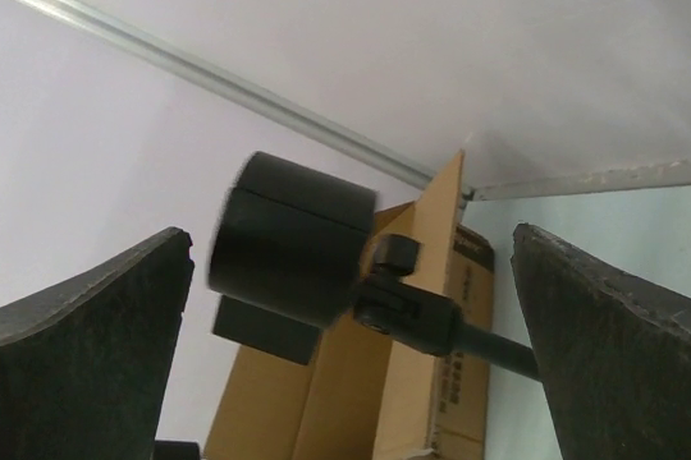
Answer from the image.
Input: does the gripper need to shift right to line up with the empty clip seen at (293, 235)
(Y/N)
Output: N.
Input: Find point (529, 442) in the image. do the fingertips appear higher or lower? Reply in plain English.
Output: The fingertips are higher in the image.
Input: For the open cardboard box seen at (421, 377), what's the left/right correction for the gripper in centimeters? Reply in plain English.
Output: It's 5cm to the right.
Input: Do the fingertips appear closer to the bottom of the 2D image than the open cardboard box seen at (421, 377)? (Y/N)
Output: N.
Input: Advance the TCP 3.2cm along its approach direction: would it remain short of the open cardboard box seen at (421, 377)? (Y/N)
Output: Y.
